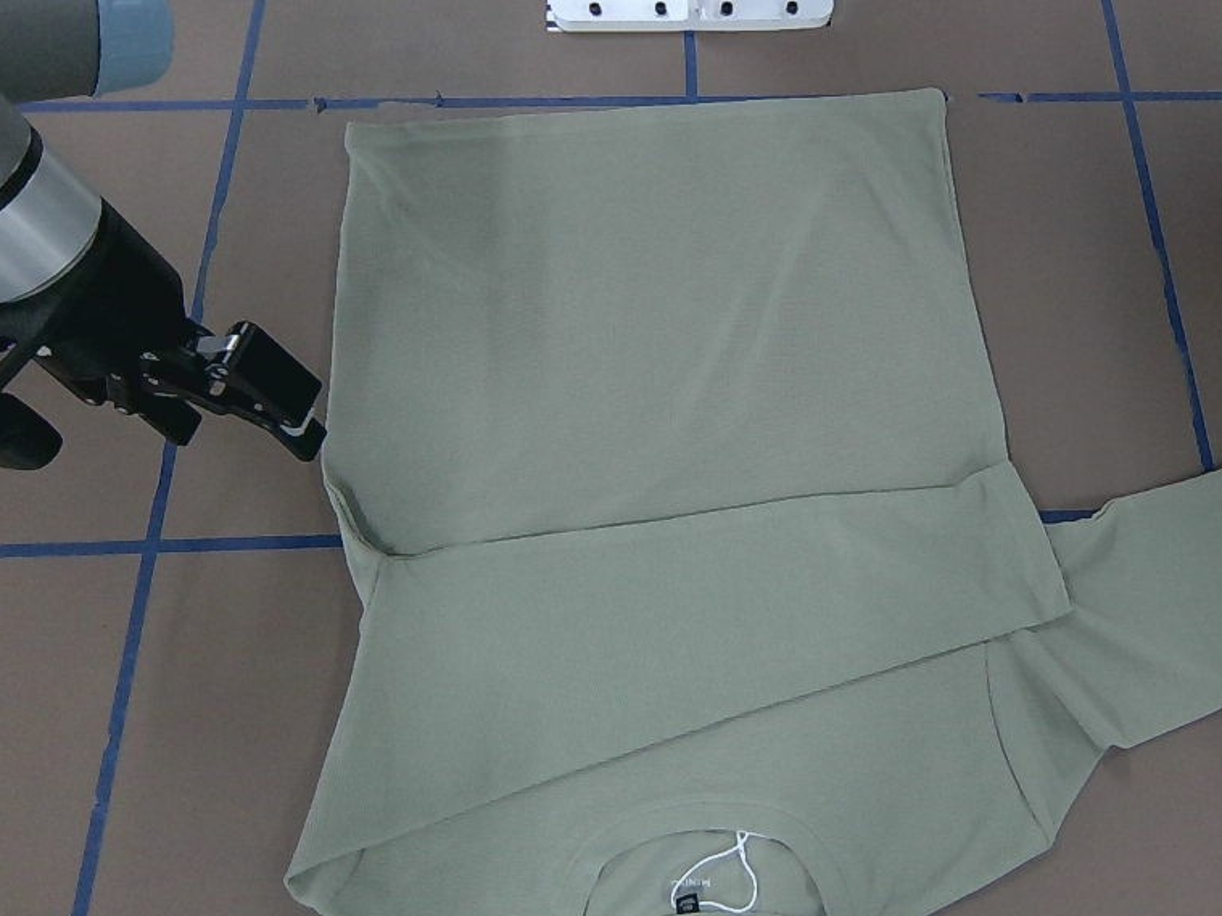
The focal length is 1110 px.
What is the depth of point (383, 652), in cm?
77.4
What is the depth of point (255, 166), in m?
0.950
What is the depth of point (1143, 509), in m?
0.850
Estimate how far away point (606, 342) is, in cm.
89.3
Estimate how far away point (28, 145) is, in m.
0.471
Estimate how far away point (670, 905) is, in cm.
72.2
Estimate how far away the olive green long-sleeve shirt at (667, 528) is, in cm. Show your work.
Actual size ≈ 49.1 cm
Endpoints: (334, 528), (1000, 528)
Apparent size = 1000 - 334 = 666 px
Distance = focal length · actual size / apparent size = 1110 · 49.1 / 666 = 81.8 cm
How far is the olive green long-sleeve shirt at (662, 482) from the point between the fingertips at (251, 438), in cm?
29.6
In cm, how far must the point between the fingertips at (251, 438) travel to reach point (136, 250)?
15.3
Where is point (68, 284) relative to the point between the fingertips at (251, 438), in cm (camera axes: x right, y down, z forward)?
-0.8, -7.6, -15.6
